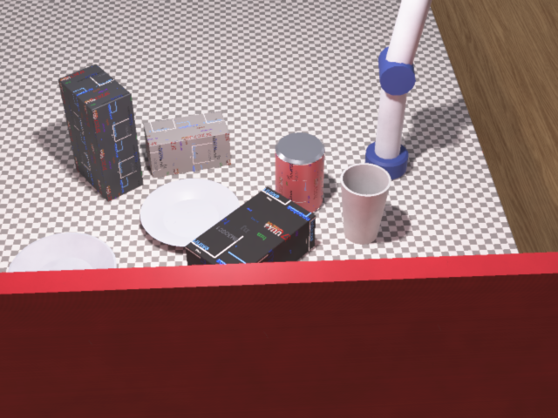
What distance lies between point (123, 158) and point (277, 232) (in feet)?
0.921

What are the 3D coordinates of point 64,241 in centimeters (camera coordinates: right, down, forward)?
(-31.1, 4.8, 125.9)

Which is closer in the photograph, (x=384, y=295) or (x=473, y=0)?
(x=384, y=295)

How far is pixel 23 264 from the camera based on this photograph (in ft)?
4.022

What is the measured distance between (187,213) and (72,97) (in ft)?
0.789

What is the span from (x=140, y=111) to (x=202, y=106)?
10.9 centimetres

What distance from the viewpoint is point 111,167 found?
1.309m

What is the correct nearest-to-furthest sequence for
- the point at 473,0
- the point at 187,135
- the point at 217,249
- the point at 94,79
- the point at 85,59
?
the point at 217,249 → the point at 94,79 → the point at 187,135 → the point at 85,59 → the point at 473,0

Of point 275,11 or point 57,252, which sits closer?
point 57,252

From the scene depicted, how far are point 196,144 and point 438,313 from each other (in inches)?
31.73

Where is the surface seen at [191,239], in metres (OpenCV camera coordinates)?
(-0.129, 0.045, 1.270)

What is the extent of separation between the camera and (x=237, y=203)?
1318 mm

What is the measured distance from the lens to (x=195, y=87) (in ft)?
5.158

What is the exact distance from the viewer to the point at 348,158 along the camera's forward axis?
56.09 inches

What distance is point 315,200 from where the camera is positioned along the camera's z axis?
130.9 centimetres

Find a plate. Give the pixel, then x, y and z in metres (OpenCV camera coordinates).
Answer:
[186,210], at (-0.142, 0.002, 1.326)

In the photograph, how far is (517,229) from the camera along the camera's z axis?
250.0cm

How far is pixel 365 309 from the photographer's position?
610 mm
